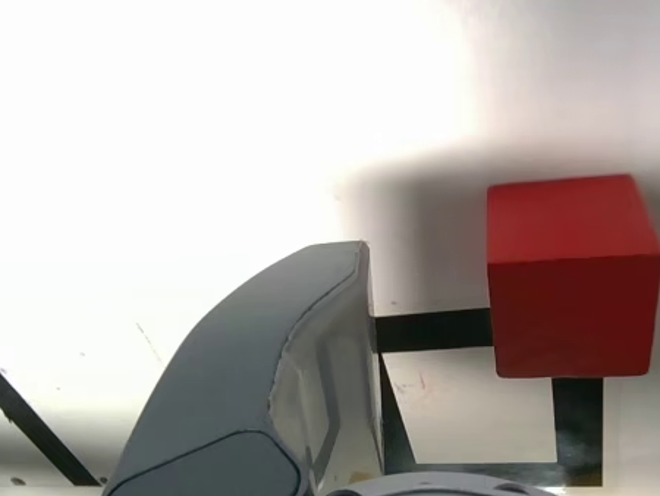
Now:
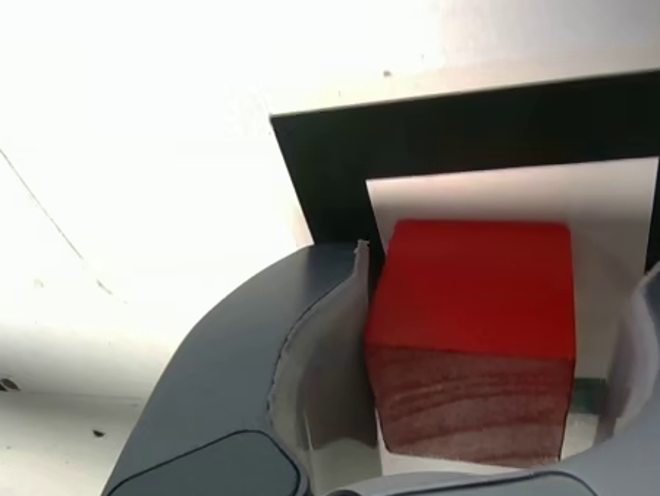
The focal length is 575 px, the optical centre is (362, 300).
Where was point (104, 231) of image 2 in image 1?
hidden
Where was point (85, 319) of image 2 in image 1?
hidden
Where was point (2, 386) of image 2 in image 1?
[98, 483]
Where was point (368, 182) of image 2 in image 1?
[385, 354]
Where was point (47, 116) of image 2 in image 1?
[183, 317]
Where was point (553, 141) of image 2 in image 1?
[492, 335]
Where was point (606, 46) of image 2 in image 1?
hidden
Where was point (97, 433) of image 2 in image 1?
out of view
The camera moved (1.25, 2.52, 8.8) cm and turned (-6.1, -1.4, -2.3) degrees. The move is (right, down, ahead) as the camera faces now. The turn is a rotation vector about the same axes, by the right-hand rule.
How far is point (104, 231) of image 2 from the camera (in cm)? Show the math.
Same point in image 1: hidden, so can't triangulate
Estimated depth ≈ 16.4 cm
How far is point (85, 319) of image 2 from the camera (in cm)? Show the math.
Same point in image 1: hidden, so can't triangulate
Estimated depth ≈ 19.8 cm
